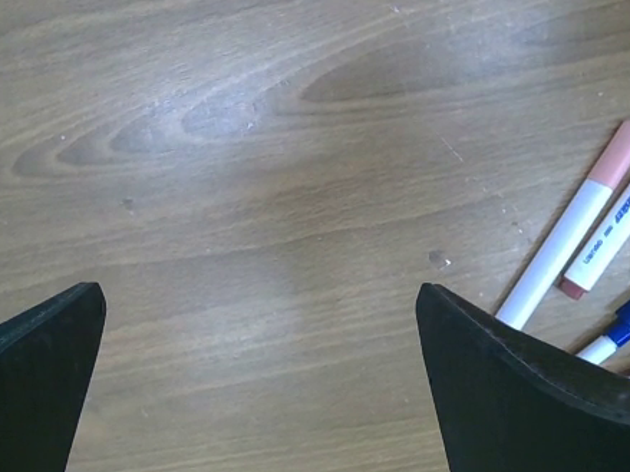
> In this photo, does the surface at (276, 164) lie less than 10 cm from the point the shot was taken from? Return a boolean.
False
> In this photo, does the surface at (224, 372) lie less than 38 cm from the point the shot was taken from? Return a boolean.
True
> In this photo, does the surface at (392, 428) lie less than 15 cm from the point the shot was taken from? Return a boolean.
False
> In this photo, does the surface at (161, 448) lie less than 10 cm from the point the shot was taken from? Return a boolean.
False
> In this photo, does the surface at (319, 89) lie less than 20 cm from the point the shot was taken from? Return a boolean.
False
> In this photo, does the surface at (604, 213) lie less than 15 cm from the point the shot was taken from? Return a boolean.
False
